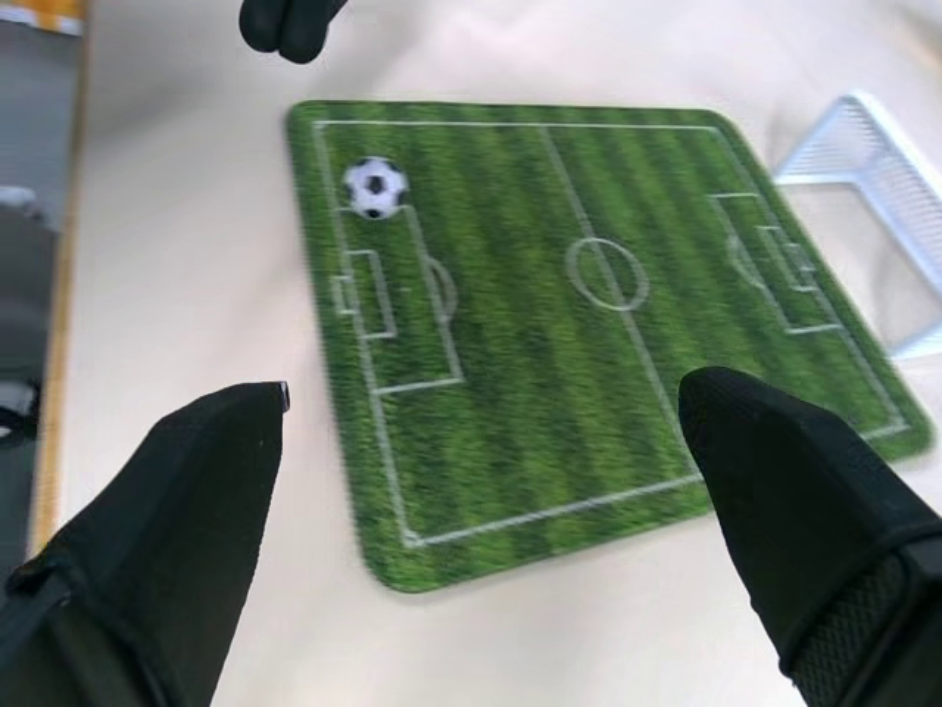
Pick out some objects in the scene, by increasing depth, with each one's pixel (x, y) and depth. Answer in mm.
1. small soccer ball: [377, 187]; 217 mm
2. green soccer field mat: [514, 304]; 223 mm
3. white toy soccer goal: [904, 183]; 295 mm

